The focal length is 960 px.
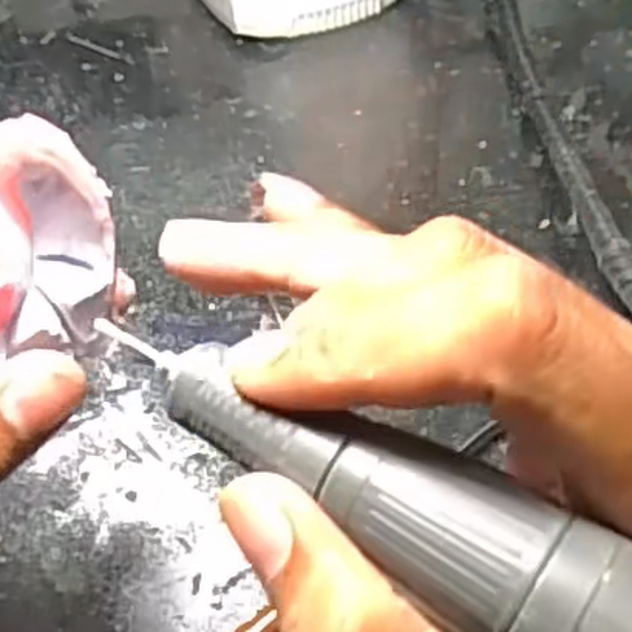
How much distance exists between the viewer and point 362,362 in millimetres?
146

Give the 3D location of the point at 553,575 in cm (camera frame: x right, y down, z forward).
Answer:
(3.5, 3.8, 13.9)

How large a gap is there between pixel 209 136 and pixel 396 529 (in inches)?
13.75

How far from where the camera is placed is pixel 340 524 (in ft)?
0.503

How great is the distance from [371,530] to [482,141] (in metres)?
0.328

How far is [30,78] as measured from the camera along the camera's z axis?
512mm

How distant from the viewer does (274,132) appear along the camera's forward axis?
468mm

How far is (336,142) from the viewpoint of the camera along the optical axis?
45.8 cm

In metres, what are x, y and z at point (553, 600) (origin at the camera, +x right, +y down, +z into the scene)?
(0.035, 0.042, 0.138)

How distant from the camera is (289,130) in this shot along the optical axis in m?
0.468

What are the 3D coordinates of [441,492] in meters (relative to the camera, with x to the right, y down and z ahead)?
(0.020, 0.028, 0.150)

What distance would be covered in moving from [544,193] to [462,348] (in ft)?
0.995

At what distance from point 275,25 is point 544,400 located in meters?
0.400

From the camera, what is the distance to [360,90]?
48.6 cm

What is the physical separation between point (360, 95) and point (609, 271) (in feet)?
0.629

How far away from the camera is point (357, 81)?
49.1cm

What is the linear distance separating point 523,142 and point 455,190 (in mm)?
44

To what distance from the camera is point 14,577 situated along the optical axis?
0.321m
